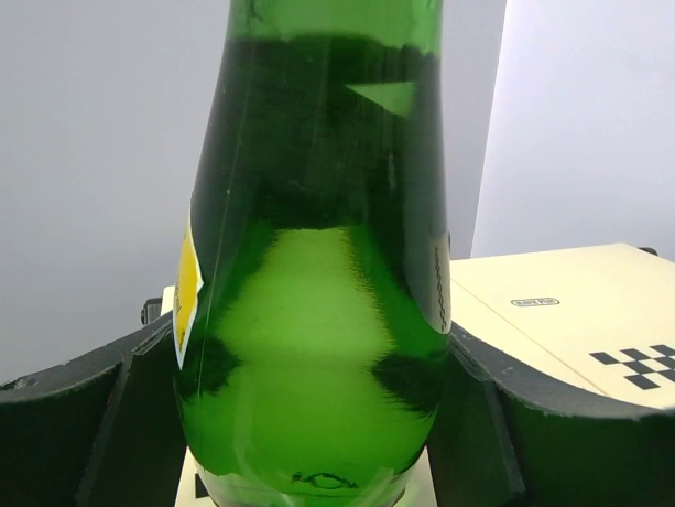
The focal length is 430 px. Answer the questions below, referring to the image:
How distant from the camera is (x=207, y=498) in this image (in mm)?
159

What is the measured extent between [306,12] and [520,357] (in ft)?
0.805

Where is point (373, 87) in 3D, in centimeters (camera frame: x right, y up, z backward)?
(0.6, 2.5, -6.6)

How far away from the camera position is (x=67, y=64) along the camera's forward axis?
1.196ft

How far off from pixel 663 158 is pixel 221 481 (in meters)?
0.547

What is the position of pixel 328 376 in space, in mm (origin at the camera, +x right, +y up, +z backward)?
(-2, -23, -80)

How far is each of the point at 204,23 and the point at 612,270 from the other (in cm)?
43.7

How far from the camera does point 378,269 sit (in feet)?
0.255

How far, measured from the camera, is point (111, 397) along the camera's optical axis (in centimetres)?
7.5

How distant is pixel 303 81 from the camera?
65 millimetres

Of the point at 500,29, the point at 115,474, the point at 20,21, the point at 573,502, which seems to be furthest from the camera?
the point at 500,29

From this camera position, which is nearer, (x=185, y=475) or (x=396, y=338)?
(x=396, y=338)

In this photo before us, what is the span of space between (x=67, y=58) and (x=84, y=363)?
38.0 centimetres

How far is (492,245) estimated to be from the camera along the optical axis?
640 millimetres

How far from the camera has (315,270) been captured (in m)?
0.075

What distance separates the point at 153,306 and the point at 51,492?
0.849 feet

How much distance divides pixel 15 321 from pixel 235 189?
1.533ft

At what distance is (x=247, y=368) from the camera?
81mm

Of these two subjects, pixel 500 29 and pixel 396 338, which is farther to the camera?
pixel 500 29

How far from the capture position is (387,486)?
98 millimetres

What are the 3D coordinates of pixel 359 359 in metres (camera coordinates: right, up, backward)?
(0.004, -0.020, -0.080)

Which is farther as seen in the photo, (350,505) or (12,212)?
(12,212)

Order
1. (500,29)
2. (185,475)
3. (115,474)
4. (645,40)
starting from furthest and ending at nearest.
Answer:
(500,29) → (645,40) → (185,475) → (115,474)
